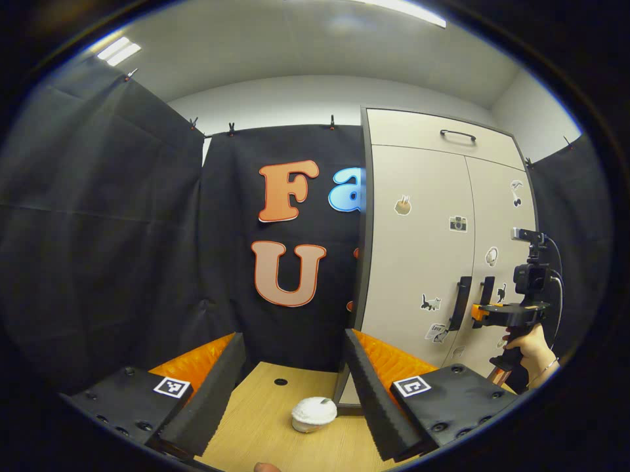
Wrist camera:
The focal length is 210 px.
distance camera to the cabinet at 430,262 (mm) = 428
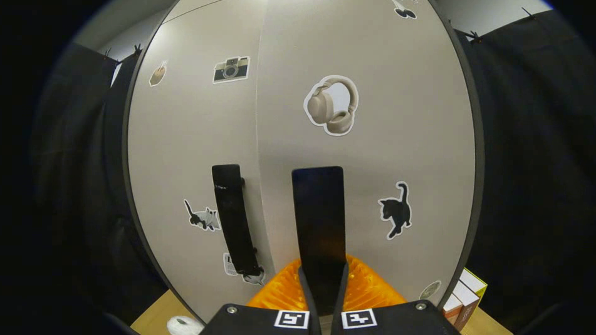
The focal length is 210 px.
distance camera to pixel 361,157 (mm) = 138
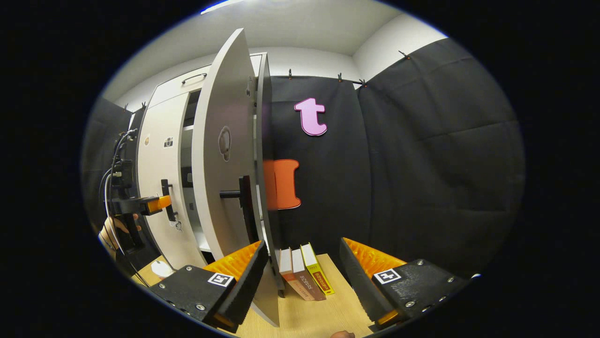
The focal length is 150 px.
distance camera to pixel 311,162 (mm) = 409
